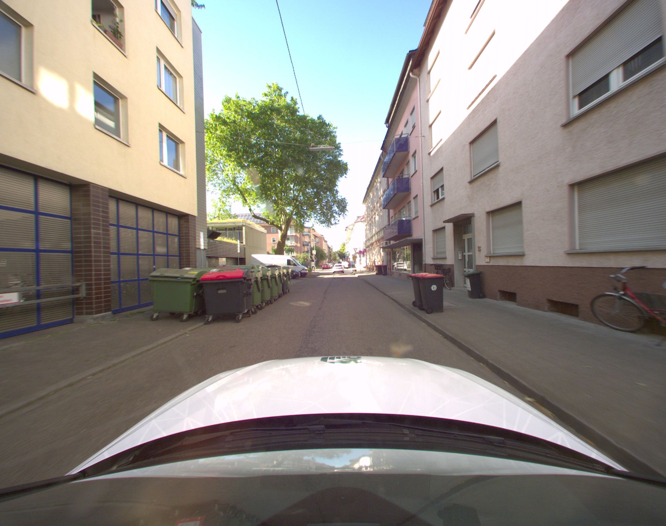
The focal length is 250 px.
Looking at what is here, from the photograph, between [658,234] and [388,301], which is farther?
[388,301]

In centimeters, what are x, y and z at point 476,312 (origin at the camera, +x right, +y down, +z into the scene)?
(367, 133, 660)

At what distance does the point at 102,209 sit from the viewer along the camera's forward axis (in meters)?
6.91

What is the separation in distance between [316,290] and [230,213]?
41.6 metres

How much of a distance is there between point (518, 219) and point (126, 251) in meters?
12.2

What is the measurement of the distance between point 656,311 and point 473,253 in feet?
17.8

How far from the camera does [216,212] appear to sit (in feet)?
166

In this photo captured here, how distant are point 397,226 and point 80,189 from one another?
14872mm

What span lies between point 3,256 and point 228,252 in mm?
23996

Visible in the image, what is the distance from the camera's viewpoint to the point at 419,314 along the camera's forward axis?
690 cm

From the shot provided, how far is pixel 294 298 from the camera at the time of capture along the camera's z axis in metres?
11.3

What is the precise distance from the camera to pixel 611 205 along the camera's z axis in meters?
4.69

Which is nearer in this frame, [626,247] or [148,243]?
[626,247]

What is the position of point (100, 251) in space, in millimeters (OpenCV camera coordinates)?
(-6475, -277, 6810)

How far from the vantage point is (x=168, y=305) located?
22.9 ft

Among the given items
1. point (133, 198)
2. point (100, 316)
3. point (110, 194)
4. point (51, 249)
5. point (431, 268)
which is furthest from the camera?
point (431, 268)

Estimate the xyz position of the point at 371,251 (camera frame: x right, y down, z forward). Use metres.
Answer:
(5.28, -1.61, 38.85)

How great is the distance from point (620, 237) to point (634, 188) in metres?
0.85

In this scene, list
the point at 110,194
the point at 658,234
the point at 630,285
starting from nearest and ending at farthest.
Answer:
1. the point at 658,234
2. the point at 630,285
3. the point at 110,194

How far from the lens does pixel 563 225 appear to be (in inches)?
217

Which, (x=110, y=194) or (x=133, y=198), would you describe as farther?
(x=133, y=198)

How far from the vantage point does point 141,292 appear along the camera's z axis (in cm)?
879

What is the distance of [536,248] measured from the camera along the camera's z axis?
629 cm
